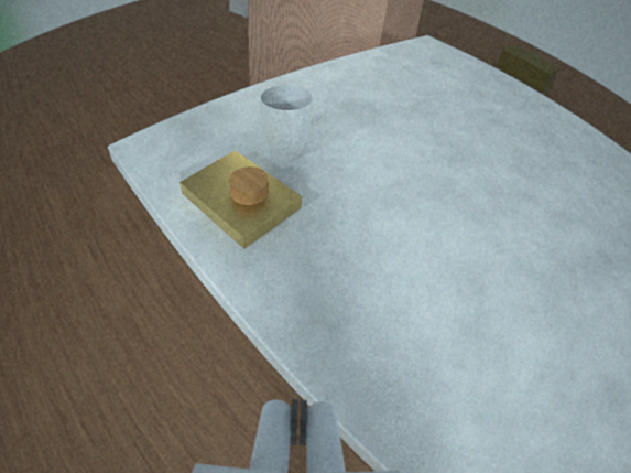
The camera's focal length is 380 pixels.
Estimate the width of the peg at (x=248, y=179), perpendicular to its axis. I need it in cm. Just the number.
4
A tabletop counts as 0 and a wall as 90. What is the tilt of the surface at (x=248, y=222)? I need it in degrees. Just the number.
0
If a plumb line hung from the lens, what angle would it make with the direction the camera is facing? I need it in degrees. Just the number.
40
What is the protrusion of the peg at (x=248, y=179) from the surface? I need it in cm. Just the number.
2
